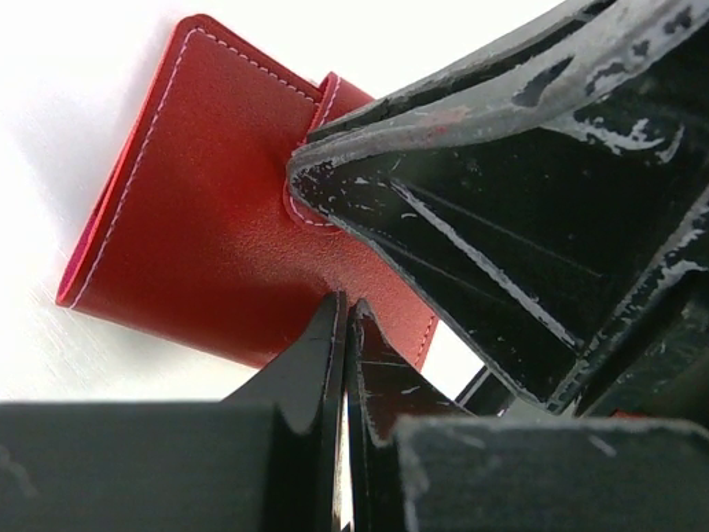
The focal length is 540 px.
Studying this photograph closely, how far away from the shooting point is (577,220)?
90mm

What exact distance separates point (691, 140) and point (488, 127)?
2.6cm

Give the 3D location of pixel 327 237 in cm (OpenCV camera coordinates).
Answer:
(-0.7, -0.8, 14.7)

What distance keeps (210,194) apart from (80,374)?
2.13 inches

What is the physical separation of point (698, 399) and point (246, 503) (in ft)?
0.242

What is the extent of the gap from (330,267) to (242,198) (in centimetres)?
3.1

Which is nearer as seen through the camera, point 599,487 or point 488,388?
point 599,487

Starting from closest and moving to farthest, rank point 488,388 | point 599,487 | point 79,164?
point 599,487
point 79,164
point 488,388

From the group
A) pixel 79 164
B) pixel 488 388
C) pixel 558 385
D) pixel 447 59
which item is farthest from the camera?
pixel 488 388

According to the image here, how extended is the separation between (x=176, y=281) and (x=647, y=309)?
100mm

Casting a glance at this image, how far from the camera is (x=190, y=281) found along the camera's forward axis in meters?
0.132

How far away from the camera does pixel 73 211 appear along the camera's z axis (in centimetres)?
12.4

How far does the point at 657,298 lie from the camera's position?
74 millimetres

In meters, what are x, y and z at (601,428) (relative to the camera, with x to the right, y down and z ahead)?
(0.015, 0.010, 0.034)

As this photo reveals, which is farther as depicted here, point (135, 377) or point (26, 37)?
point (135, 377)

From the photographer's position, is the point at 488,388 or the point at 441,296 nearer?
the point at 441,296

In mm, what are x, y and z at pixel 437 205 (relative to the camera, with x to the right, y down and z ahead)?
(16, -12, 106)

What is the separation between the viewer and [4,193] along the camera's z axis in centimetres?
11.6

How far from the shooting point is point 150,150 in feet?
0.402

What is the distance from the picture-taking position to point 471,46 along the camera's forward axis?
190 millimetres

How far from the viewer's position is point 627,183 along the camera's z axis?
0.260 ft

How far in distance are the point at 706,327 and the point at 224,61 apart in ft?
0.369

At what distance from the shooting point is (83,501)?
31 millimetres
